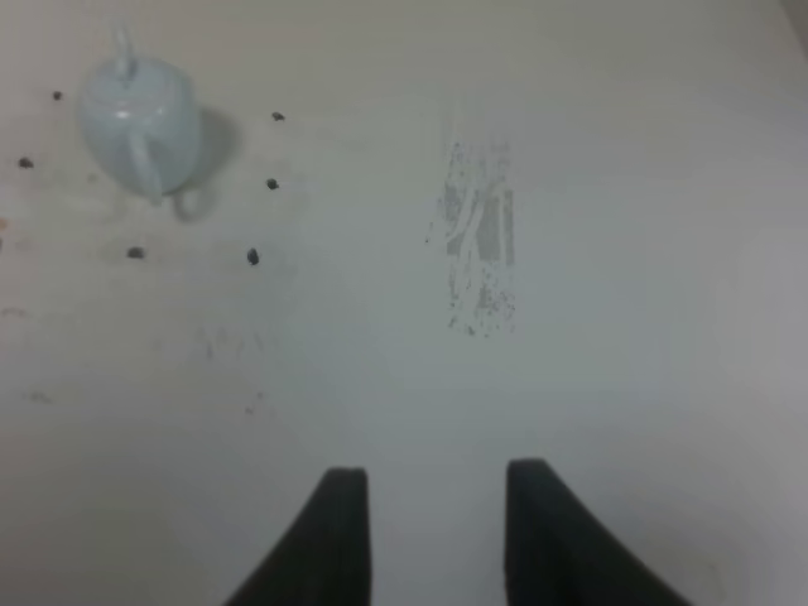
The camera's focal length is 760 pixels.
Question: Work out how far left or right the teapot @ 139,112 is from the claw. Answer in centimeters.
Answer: 15.5 to the left

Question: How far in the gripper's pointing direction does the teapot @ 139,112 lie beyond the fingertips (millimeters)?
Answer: 356

